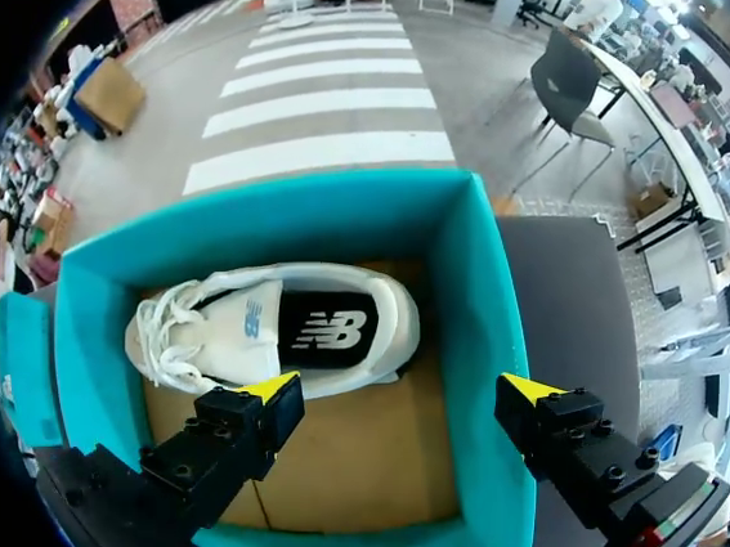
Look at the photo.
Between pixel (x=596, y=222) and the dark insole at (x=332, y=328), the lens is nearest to the dark insole at (x=332, y=328).
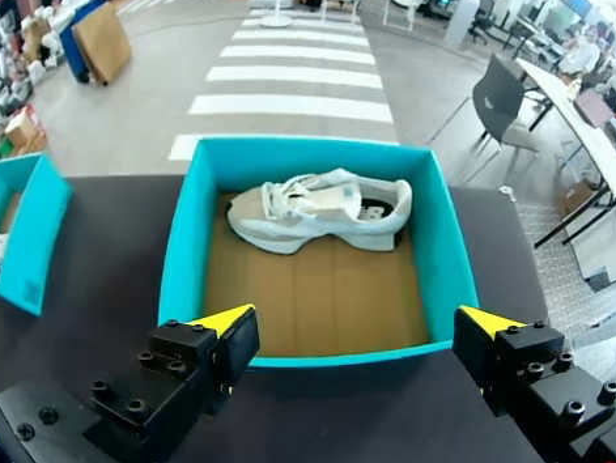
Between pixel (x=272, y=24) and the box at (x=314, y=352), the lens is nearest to the box at (x=314, y=352).
